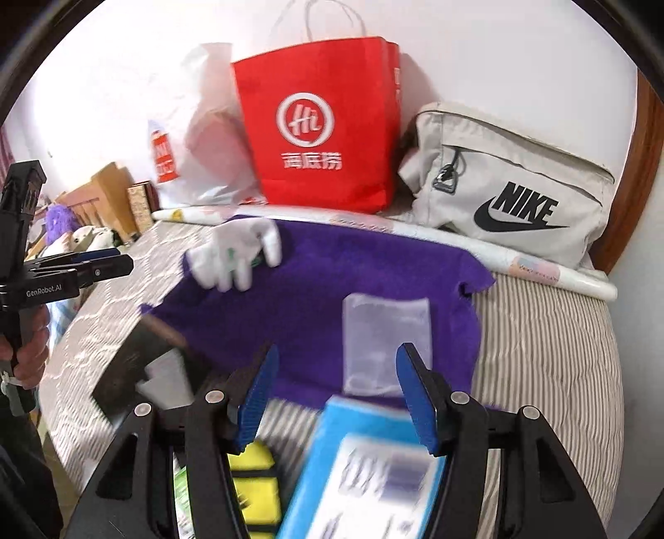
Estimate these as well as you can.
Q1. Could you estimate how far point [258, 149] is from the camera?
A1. 36.5 cm

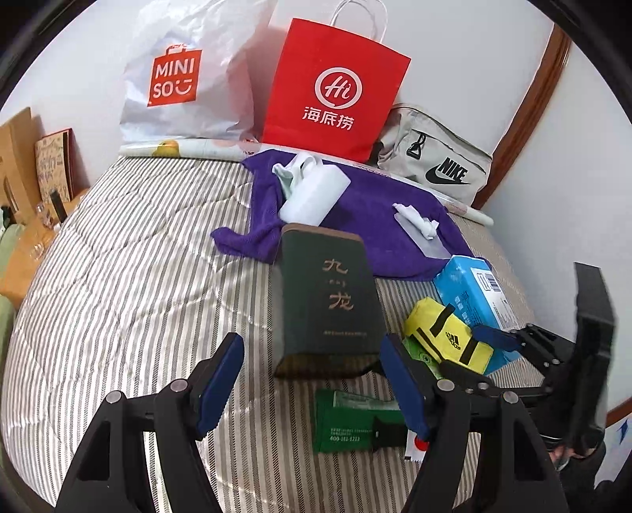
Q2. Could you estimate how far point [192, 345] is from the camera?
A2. 17.7 cm

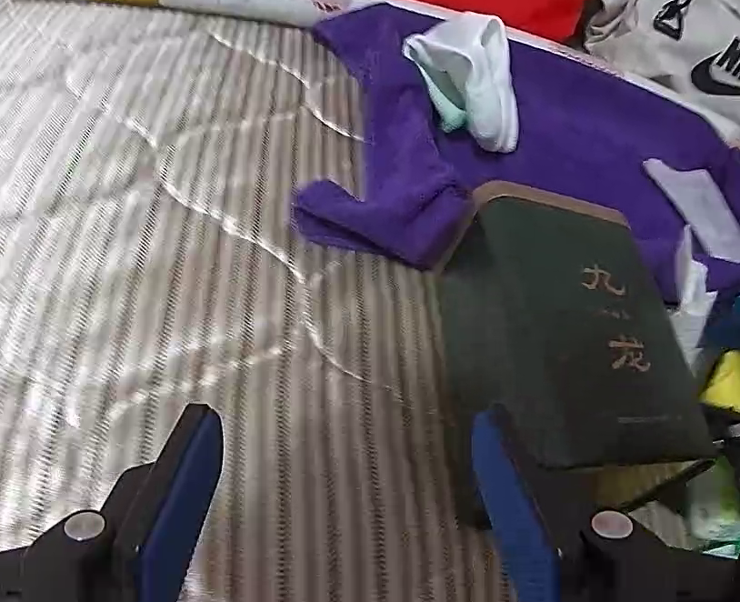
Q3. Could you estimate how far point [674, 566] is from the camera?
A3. 6.6 cm

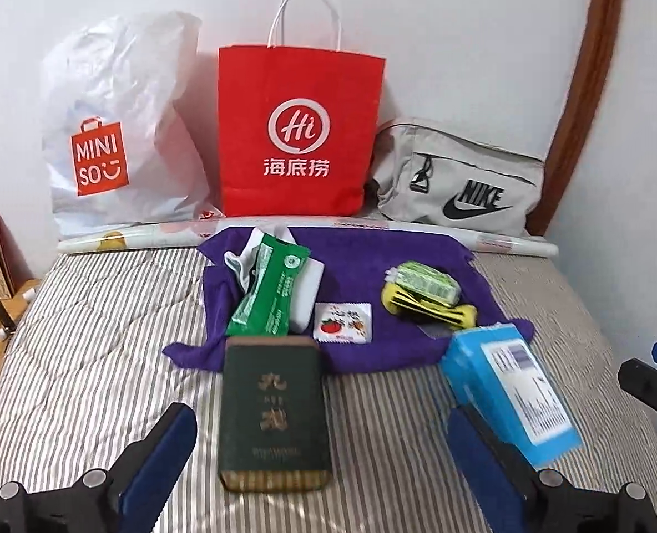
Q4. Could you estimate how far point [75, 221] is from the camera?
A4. 40.5 cm

